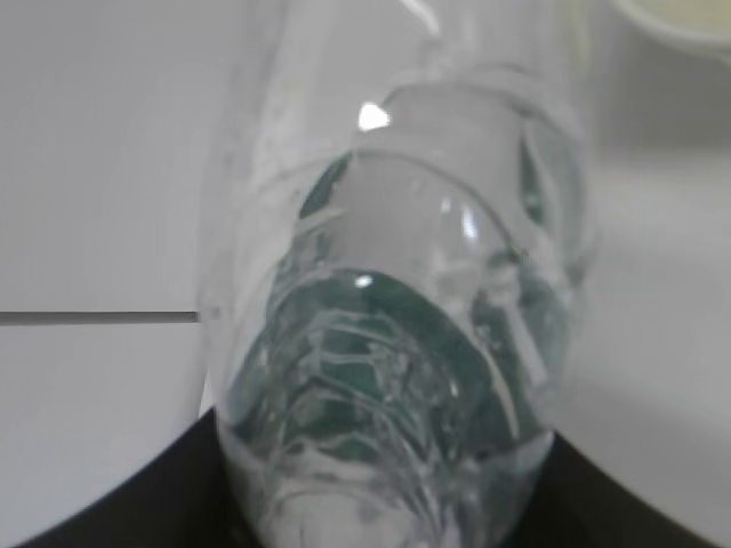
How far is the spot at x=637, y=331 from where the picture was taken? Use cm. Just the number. 21.8
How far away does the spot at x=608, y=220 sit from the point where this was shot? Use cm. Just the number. 23.0
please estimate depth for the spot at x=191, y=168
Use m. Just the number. 0.384
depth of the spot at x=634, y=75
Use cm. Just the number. 22.8
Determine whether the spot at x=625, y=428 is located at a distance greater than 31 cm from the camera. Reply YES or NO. NO
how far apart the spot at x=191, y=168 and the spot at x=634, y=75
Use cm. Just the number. 27.6
